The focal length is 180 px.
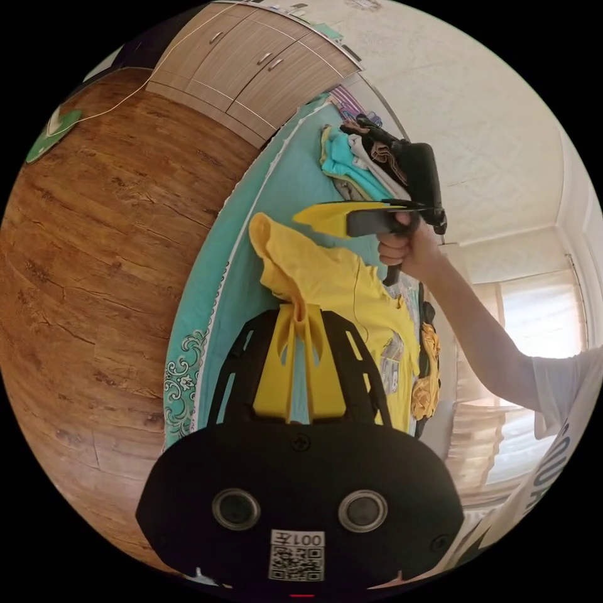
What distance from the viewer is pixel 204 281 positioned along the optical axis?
7.62 inches

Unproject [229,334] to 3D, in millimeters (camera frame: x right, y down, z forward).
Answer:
(-81, 29, 178)

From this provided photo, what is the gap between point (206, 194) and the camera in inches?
29.90

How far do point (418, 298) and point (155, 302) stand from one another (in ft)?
4.784

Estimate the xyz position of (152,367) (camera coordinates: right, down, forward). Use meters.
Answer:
(-0.608, 0.238, 0.522)

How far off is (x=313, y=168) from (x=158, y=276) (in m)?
0.709

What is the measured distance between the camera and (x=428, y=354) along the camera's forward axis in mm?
879

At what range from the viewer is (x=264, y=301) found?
0.211m

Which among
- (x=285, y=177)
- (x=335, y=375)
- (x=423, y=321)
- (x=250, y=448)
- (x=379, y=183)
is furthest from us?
(x=423, y=321)

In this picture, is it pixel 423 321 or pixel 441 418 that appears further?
pixel 441 418

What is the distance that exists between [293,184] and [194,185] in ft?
2.712

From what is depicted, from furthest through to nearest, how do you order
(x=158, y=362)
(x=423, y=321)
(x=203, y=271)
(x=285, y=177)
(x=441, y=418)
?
(x=441, y=418) > (x=423, y=321) > (x=158, y=362) > (x=285, y=177) > (x=203, y=271)

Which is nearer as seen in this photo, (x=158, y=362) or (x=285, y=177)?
(x=285, y=177)

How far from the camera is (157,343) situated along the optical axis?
55.3 centimetres

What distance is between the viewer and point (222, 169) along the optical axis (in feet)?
2.718

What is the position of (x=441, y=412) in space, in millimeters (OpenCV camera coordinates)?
(1823, 1400, 1670)

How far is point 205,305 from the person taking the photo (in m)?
0.191

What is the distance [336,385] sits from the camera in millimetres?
71

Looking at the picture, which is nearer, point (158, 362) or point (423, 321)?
point (158, 362)

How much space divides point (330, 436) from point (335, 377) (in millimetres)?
29

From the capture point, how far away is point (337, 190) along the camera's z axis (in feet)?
1.427

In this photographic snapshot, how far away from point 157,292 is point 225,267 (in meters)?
0.637

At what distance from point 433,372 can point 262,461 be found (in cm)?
115.6
